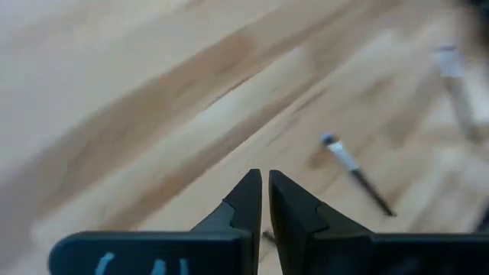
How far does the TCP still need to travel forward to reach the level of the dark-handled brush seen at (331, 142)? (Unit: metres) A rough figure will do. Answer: 0.15
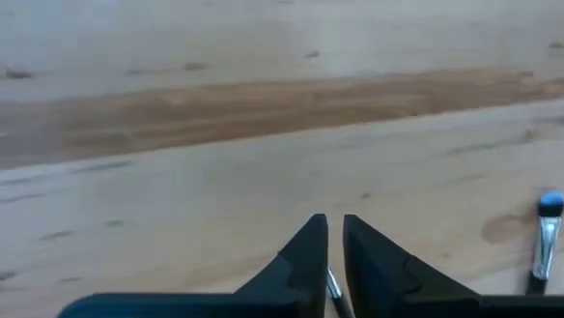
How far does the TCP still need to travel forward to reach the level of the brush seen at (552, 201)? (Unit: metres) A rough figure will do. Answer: 0.05
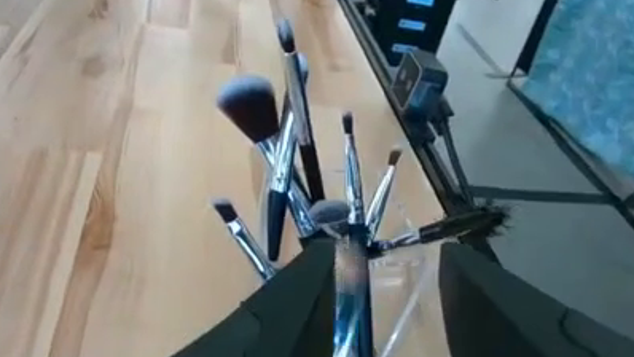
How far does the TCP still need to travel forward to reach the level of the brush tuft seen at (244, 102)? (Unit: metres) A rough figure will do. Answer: 0.10
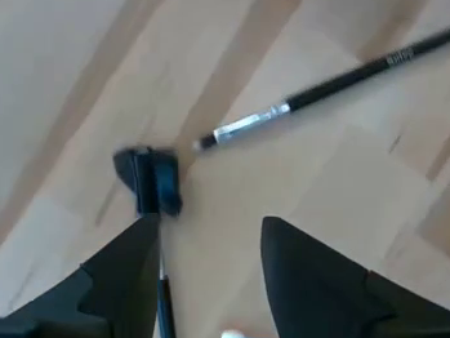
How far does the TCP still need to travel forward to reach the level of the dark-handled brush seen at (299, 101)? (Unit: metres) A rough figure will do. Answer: 0.06
